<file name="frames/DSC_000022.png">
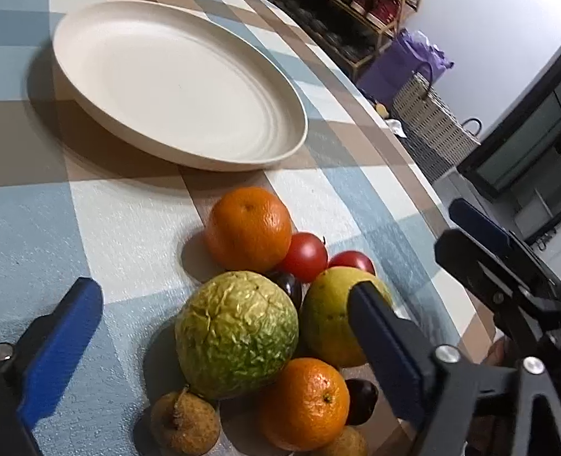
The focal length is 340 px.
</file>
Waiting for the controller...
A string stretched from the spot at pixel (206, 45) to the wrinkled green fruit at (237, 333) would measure 27 centimetres.
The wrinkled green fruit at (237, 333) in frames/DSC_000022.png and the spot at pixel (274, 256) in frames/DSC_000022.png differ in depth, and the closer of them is the wrinkled green fruit at (237, 333) in frames/DSC_000022.png.
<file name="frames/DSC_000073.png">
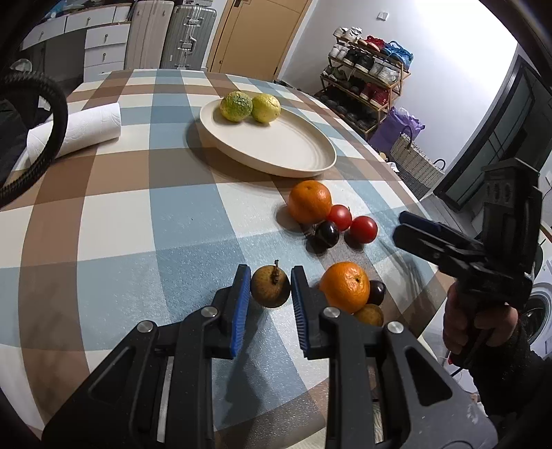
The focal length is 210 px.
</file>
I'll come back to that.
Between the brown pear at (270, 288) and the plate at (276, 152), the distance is 20 centimetres.
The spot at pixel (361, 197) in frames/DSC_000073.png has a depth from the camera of 29 centimetres.
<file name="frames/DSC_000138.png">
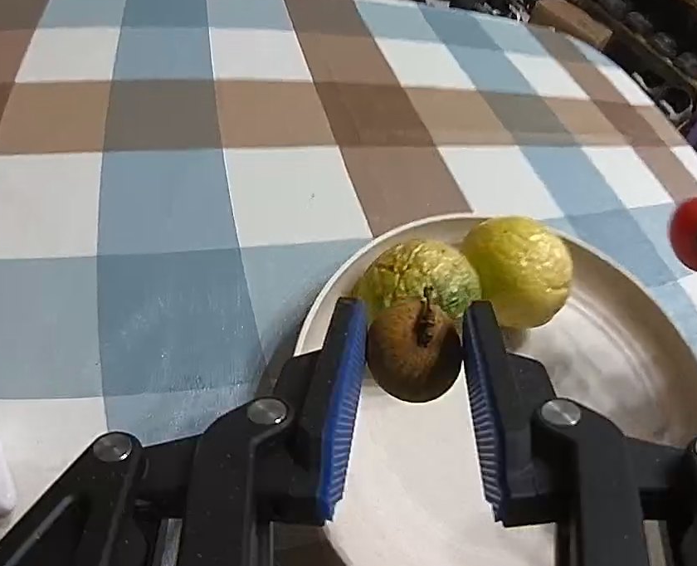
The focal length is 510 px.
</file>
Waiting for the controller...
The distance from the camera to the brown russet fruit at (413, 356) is 13 centimetres.
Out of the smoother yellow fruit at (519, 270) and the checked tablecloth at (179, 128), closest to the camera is the smoother yellow fruit.
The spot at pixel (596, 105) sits 41 centimetres from the camera.
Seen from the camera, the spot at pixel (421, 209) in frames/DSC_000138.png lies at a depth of 27 centimetres.
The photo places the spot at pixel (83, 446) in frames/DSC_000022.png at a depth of 9 centimetres.
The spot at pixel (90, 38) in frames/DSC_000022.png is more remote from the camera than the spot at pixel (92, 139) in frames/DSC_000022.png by 3 centimetres.
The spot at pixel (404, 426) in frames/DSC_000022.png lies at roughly 18 centimetres from the camera.
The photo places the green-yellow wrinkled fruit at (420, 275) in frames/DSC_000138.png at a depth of 18 centimetres.
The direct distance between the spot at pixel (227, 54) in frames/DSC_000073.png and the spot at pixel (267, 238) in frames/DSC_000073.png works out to 257 centimetres.
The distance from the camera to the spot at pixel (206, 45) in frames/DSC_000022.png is 28 centimetres.
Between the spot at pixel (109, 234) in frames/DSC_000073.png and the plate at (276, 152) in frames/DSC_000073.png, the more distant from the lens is the plate at (276, 152) in frames/DSC_000073.png.
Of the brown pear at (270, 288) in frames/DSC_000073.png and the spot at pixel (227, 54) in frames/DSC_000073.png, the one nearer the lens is the brown pear at (270, 288) in frames/DSC_000073.png.
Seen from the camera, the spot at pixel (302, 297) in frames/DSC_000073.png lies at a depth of 9 centimetres.
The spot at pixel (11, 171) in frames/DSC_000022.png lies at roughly 12 centimetres from the camera.
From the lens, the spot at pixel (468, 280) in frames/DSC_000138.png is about 19 centimetres away.
